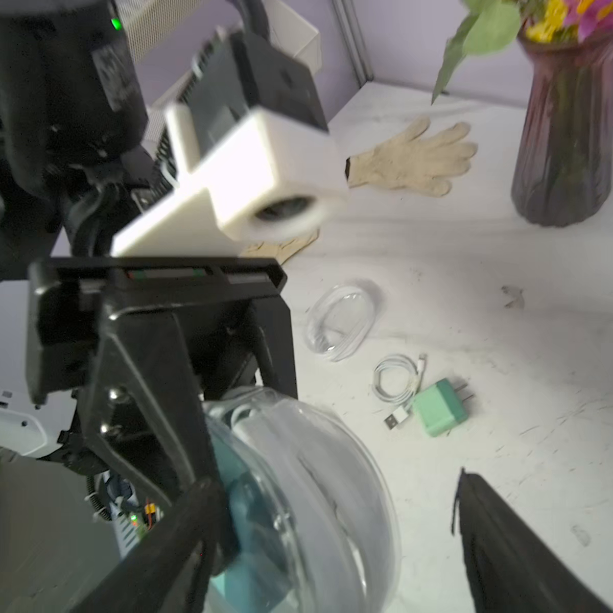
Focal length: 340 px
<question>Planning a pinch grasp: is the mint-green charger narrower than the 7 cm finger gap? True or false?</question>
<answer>true</answer>
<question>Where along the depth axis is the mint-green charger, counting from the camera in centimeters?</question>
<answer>35.6 cm</answer>
